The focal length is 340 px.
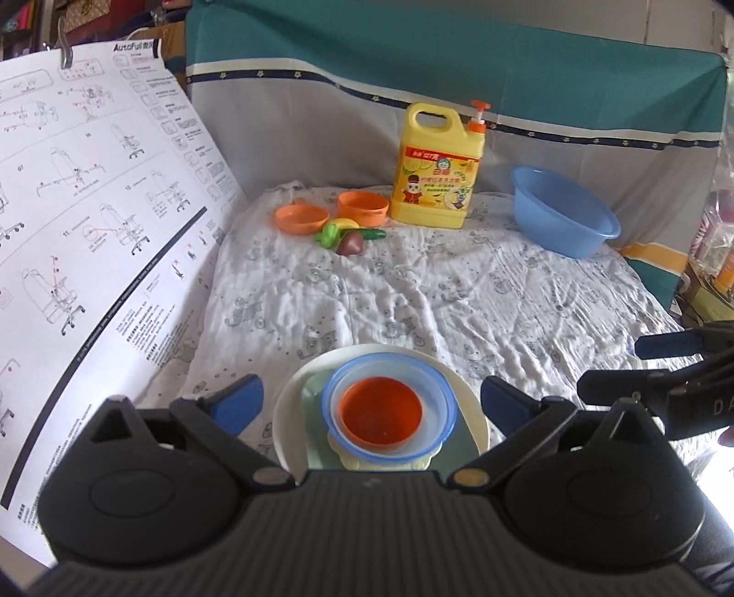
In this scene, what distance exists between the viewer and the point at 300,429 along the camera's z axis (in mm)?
269

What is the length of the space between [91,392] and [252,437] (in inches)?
6.97

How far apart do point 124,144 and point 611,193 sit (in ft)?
3.488

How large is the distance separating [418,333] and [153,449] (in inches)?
14.09

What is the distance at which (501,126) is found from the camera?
666mm

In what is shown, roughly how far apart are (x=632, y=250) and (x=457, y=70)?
64.0 centimetres

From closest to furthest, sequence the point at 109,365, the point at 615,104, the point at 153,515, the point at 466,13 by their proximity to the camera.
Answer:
the point at 153,515 → the point at 109,365 → the point at 466,13 → the point at 615,104

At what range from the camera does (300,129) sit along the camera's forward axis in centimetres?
67.3

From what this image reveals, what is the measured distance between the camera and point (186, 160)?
53.5 cm

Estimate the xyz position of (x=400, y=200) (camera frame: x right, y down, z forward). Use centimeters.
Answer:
(5.7, -17.3, 61.3)

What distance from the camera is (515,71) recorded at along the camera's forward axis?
0.556 meters

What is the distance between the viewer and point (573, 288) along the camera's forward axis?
52.9 cm

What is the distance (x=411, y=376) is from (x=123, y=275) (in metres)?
0.349

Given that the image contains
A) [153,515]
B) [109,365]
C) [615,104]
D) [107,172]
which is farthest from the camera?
[615,104]

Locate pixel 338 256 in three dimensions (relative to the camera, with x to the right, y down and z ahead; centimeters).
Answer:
(-4.7, -5.8, 51.1)

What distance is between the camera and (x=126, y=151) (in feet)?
1.277

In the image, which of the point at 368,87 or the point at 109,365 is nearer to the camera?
the point at 109,365

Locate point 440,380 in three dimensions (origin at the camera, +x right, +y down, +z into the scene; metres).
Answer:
(0.060, 0.073, 0.277)

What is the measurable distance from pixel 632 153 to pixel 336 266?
2.603ft

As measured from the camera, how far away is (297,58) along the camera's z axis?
589 mm

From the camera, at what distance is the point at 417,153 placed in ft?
1.814

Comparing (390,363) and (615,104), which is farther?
(615,104)

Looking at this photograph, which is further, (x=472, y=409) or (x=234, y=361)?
(x=234, y=361)
